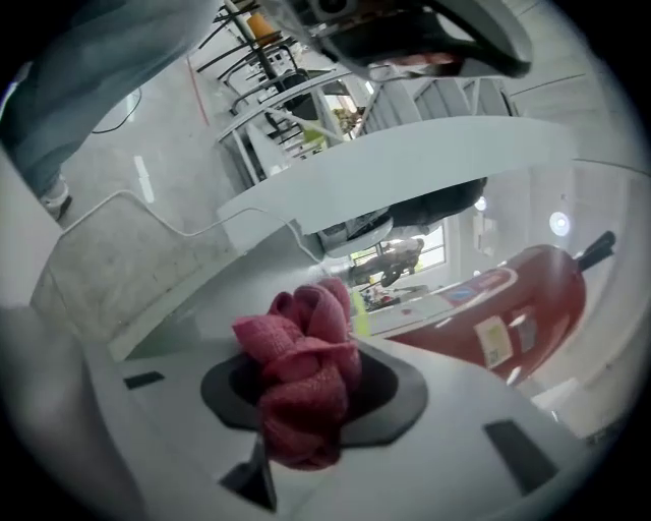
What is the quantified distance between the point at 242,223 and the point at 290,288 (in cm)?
39.9

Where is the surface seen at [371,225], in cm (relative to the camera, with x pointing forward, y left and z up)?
(71.8, -24.2, 16.5)

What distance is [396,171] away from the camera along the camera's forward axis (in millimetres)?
479

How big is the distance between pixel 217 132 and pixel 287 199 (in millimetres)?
766

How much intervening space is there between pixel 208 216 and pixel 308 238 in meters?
0.423

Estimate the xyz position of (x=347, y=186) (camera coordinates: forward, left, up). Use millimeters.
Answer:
(506, -89, 255)

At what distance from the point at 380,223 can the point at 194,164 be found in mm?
922

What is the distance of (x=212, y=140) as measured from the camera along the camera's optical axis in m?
0.616

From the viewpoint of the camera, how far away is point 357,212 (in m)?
0.539

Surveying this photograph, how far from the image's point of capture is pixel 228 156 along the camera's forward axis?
2.416 feet

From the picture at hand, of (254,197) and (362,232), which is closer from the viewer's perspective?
(254,197)

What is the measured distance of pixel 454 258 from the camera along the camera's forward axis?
18.791 ft

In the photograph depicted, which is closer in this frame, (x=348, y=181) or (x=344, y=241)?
(x=348, y=181)

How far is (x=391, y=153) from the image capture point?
1.495 feet

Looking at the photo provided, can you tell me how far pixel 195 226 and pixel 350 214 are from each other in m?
0.567

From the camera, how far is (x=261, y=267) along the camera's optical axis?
0.259 meters

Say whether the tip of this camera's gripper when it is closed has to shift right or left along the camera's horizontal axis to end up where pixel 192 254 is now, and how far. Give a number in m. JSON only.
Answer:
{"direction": "left", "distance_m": 0.409}

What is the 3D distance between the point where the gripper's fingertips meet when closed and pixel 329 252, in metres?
0.716

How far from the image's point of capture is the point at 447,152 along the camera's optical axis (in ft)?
1.390

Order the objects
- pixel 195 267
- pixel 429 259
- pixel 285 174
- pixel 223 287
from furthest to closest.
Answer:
1. pixel 429 259
2. pixel 285 174
3. pixel 195 267
4. pixel 223 287

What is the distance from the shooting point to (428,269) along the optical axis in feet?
20.212

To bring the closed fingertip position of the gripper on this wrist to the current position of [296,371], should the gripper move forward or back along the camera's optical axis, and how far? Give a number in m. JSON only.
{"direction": "back", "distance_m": 0.029}

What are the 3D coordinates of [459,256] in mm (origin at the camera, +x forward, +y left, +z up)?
(5421, -6016, 106)

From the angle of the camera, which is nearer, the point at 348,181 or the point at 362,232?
the point at 348,181

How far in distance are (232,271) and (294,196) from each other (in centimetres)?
41.0

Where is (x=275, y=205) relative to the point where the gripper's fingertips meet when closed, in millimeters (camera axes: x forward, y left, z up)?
(429, 164, 253)

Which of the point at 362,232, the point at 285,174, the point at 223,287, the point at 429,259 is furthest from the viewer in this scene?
the point at 429,259
